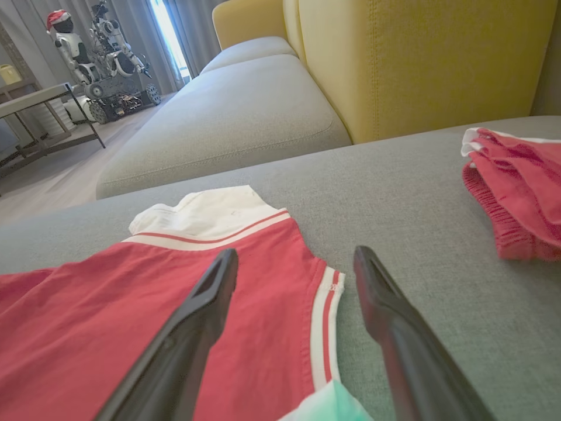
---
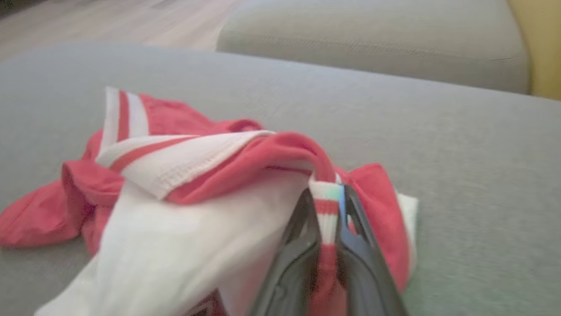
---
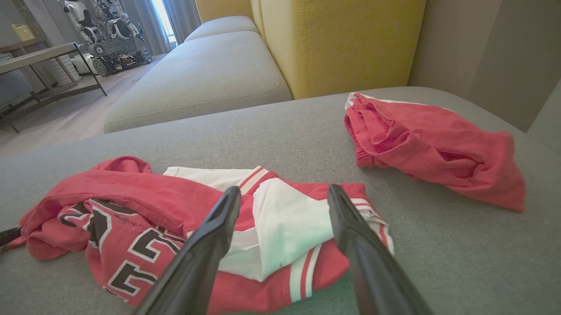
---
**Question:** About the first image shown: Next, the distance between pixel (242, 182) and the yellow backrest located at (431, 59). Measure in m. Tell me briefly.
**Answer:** Roughly 0.35 metres in a straight line.

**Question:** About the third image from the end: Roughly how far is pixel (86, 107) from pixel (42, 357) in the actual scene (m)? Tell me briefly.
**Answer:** ~3.63 metres

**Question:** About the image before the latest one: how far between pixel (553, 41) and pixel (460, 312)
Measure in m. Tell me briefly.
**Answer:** Best guess: 0.49 metres.

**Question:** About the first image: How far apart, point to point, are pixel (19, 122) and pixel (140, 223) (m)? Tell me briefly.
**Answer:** roughly 3.05 metres

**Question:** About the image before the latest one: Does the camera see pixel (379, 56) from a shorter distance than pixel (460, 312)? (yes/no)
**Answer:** No

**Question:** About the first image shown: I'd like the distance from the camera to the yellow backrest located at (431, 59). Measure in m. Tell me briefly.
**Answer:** Around 0.45 metres.

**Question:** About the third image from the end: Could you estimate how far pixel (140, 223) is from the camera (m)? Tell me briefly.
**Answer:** Depth: 0.28 metres.

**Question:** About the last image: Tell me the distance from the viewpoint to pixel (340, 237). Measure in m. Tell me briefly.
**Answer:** 0.08 metres, roughly.

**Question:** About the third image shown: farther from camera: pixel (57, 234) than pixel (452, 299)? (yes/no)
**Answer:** Yes

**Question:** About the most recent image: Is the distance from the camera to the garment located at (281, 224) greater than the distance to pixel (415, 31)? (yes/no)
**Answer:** No

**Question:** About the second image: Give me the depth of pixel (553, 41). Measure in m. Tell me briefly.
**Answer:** Estimated at 0.43 metres.

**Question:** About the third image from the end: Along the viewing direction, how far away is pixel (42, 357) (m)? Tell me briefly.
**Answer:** The depth is 0.18 metres.

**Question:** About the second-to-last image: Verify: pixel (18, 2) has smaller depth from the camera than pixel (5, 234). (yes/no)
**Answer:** No

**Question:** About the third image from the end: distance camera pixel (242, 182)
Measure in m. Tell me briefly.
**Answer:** Pixel (242, 182) sits about 0.35 metres away.

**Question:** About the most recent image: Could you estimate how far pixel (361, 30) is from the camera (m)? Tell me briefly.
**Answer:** 0.48 metres or so.

